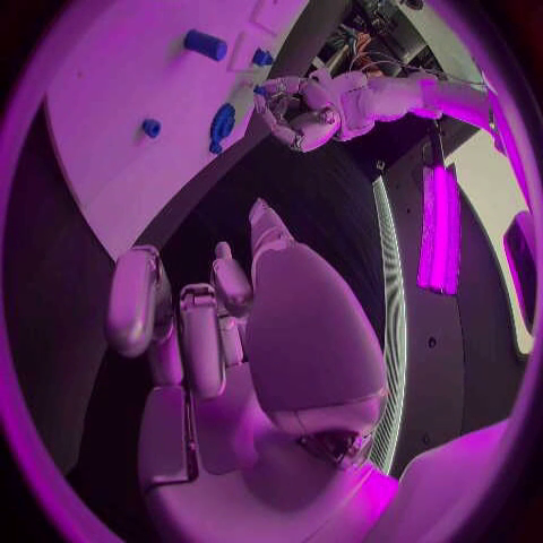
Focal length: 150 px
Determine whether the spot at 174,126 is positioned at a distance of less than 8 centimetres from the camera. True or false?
False
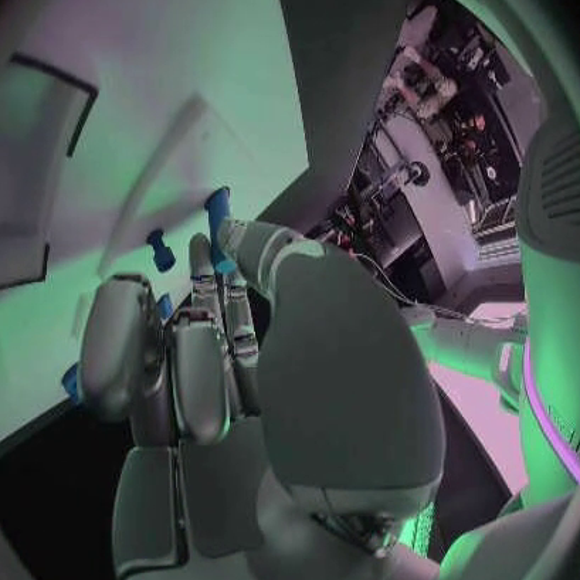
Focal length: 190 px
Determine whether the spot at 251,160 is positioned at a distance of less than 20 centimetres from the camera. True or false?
True
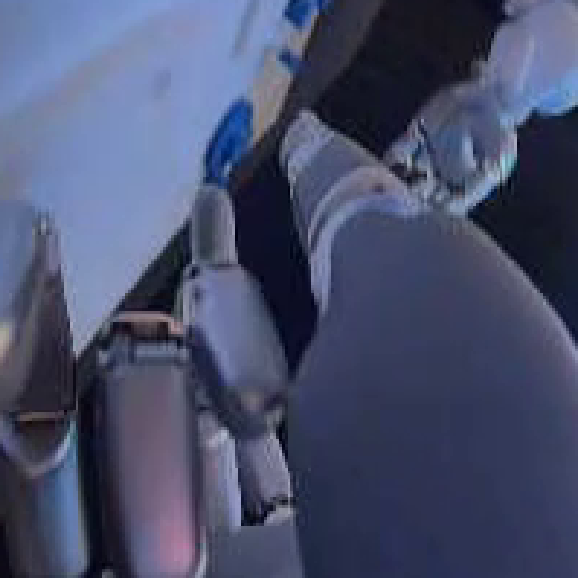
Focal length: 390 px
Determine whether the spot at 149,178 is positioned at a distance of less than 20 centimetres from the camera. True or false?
False
